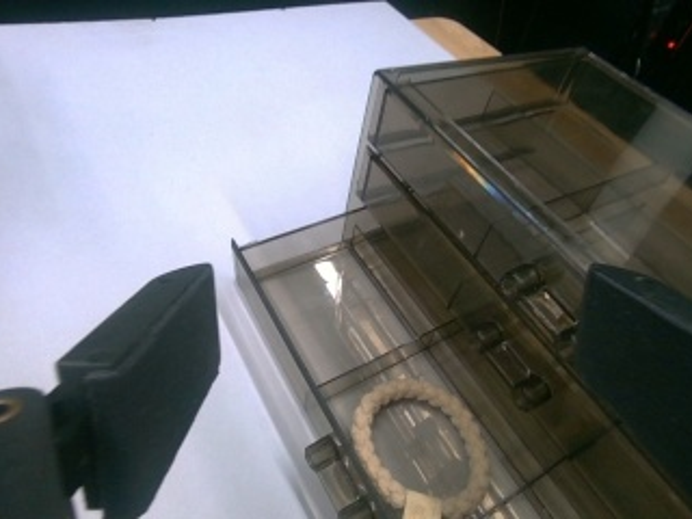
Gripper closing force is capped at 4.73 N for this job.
How far from the camera would you say the spot at column 442, row 234 is? Use cm. Tell me briefly. Looks like 19.0 centimeters.
Give an estimate of the distance between the spot at column 552, row 128 and the spot at column 543, row 305. Use cm. Tell me briefly. Just about 15.4 centimeters.
Tell me the distance between the spot at column 442, row 234 and the lowest drawer @ column 398, row 349. Use cm. Tell me briefly. That's roughly 6.5 centimeters.
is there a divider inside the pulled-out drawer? Yes, there is.
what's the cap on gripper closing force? The closing force is capped at 4.73 N.
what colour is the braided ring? The braided ring is beige.
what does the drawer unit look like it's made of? It looks like see-through tinted plastic.
Checking: how far is the lowest drawer @ column 398, row 349 from my camera right now? Use cm. Tell me briefly. Looks like 22.5 centimeters.
